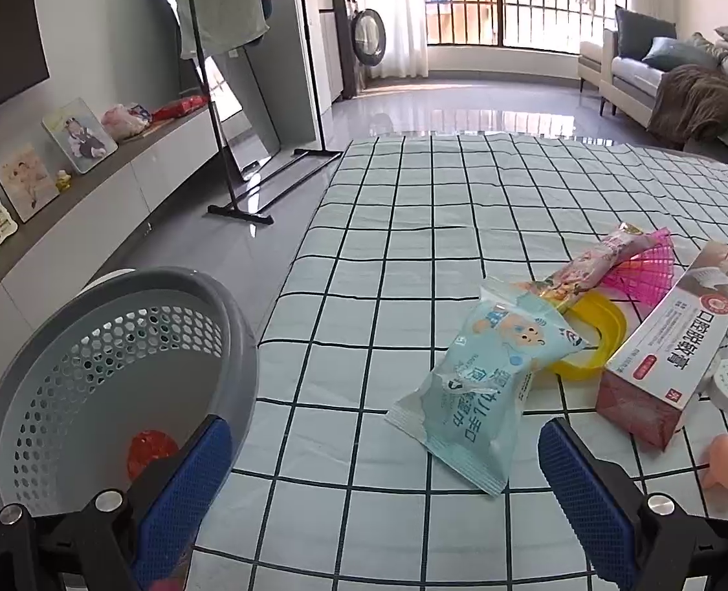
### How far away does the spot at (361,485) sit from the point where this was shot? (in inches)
7.1in from the camera.

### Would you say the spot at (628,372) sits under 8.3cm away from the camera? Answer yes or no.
No.

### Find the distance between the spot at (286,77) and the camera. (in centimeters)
Approximately 163.8cm.

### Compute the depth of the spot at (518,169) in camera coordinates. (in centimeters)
The depth is 43.3cm.

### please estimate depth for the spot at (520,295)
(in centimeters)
Around 21.1cm.

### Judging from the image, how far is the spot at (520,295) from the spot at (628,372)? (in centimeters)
It's about 7.5cm.

